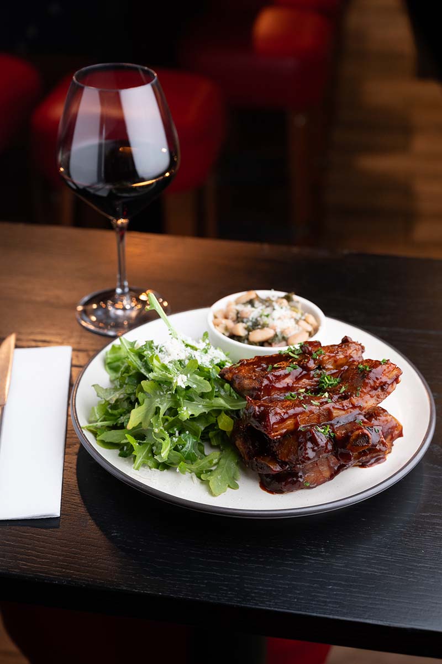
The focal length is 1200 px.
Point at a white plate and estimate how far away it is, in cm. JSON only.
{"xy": [249, 489], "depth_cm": 85.1}
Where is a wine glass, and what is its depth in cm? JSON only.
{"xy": [117, 170], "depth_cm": 104.0}
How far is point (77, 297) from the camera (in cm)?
117.1
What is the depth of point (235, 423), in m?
0.873
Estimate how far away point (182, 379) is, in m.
0.876
